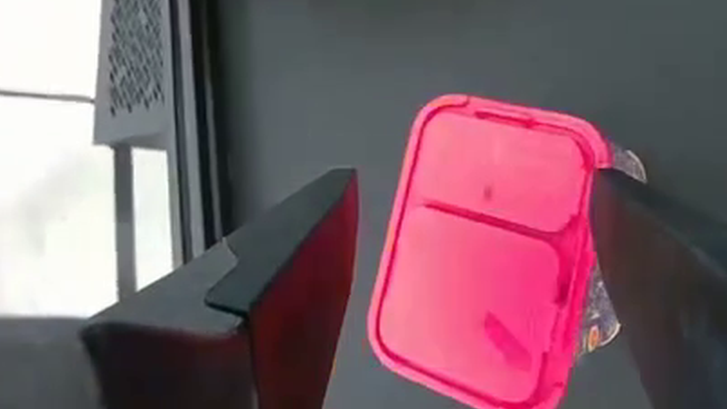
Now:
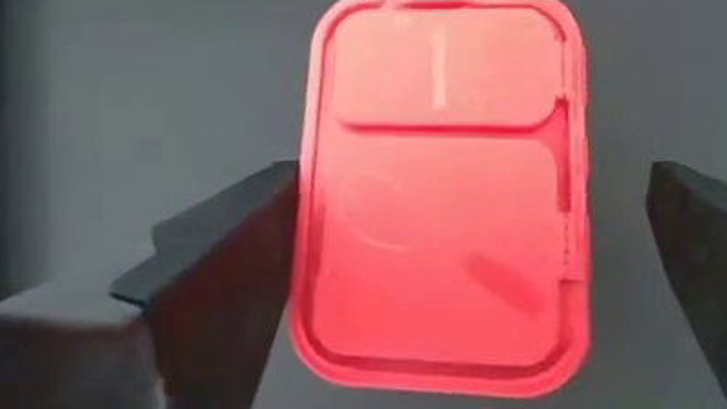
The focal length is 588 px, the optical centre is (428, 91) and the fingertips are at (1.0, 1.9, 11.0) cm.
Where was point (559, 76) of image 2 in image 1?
[577, 198]
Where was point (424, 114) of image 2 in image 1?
[475, 206]
